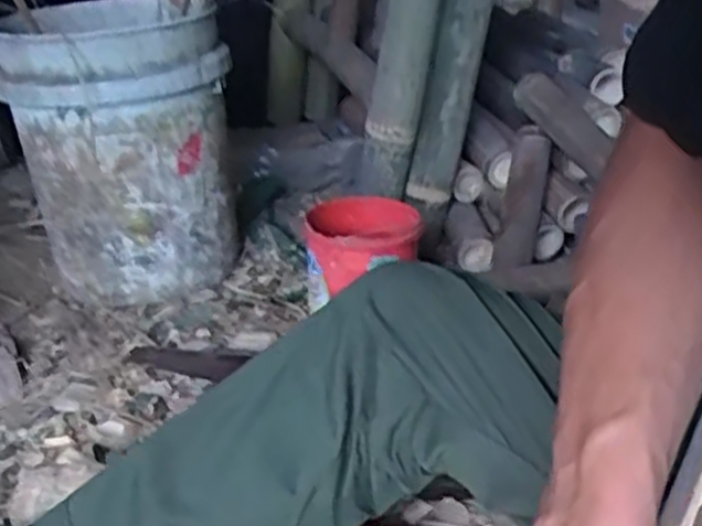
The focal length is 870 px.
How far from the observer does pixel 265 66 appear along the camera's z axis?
179.0 cm

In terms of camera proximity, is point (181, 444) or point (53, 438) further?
point (53, 438)

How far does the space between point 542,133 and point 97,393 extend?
2.248 feet

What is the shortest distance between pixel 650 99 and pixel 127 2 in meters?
1.00

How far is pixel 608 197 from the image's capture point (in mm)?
423

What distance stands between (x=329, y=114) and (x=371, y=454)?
1294 millimetres

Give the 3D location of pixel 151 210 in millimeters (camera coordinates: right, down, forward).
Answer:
(-264, -70, 1155)

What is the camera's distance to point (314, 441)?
62.2 centimetres

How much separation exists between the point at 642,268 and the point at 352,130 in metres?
1.31

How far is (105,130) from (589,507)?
2.940 ft

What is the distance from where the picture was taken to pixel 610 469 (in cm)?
35.5

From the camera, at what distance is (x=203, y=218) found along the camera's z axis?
118.4 centimetres

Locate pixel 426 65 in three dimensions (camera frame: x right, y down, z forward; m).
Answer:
(0.105, -0.274, 1.199)

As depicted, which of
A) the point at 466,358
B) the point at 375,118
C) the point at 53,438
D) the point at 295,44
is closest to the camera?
the point at 466,358

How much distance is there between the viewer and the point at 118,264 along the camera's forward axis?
45.77 inches

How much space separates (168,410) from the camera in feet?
3.10

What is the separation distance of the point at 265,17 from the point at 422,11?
65.2 cm

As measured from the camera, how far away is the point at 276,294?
1160mm

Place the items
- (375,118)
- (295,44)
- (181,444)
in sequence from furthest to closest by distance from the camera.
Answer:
(295,44)
(375,118)
(181,444)

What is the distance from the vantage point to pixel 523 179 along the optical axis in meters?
1.21

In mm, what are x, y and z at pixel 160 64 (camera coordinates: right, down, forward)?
(-235, -245, 1076)

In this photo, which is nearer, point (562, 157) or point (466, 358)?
point (466, 358)

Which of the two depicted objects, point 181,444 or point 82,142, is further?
point 82,142
